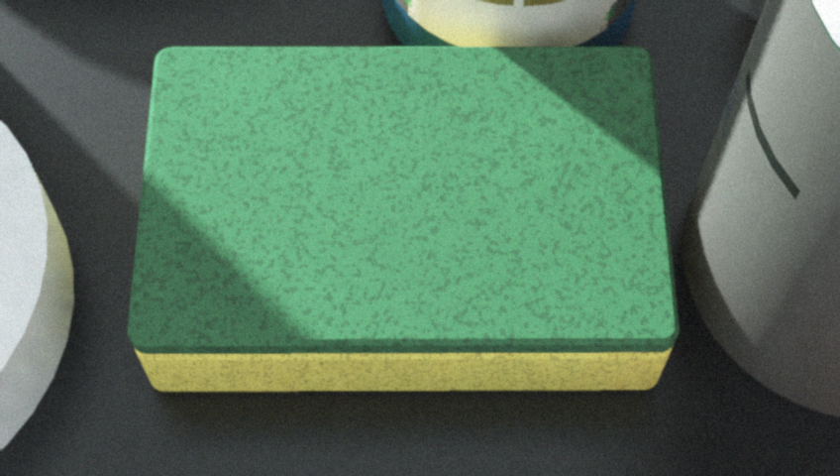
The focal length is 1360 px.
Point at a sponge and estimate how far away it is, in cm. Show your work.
Location: (403, 220)
Opposite edges: (138, 219), (667, 217)
Size in the image = sqrt((667 - 138)^2 + (219 - 217)^2) = 529 px
True size ≈ 10.6 cm
Depth = focal length * true size / size in the image = 1360 * 10.6 / 529 = 27.3 cm
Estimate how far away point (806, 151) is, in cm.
21.7
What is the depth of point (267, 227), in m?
0.27
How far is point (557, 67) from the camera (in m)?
0.29
